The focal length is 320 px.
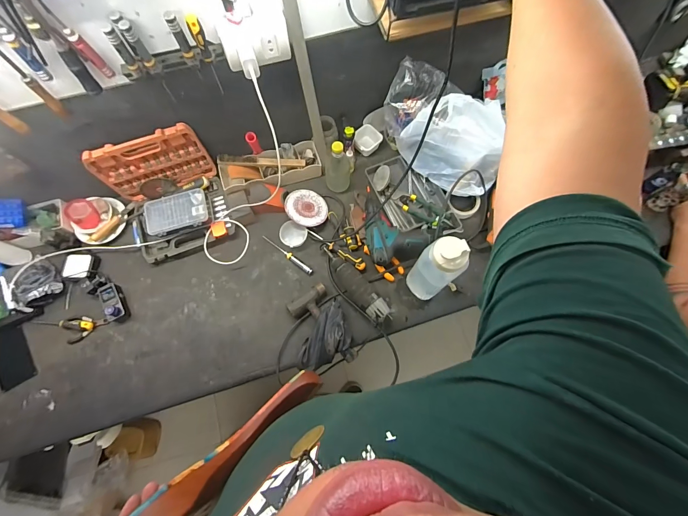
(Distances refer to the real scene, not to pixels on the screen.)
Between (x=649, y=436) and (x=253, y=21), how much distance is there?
2.418 feet

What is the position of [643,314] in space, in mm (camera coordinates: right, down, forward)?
(173, 32, 184)

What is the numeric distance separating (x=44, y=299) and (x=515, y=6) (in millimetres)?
1111

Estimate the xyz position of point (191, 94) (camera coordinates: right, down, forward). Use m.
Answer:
(-0.329, -0.353, 0.690)

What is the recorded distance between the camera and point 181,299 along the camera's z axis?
2.739ft

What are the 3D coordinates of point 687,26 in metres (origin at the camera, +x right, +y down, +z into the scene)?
(1.120, -0.753, 1.040)

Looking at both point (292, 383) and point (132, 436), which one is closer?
point (292, 383)

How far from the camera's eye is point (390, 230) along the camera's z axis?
834 millimetres

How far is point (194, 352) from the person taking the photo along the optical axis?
31.39 inches

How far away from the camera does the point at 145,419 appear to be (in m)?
1.387

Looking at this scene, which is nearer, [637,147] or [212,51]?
[637,147]

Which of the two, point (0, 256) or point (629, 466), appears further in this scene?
point (0, 256)

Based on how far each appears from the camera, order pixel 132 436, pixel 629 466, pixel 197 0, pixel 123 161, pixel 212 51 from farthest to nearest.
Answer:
1. pixel 132 436
2. pixel 123 161
3. pixel 212 51
4. pixel 197 0
5. pixel 629 466

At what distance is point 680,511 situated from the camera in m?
0.142

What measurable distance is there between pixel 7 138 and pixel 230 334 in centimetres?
63.0

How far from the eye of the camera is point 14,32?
0.482 metres

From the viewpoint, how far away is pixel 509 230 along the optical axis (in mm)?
263

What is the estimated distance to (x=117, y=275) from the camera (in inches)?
33.39

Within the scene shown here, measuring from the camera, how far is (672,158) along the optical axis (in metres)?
0.935

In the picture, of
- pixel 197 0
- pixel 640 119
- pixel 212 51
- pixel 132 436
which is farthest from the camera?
pixel 132 436

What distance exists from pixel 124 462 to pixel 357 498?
1591mm

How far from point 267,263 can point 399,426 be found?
2.184ft

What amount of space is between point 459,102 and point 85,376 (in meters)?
1.137
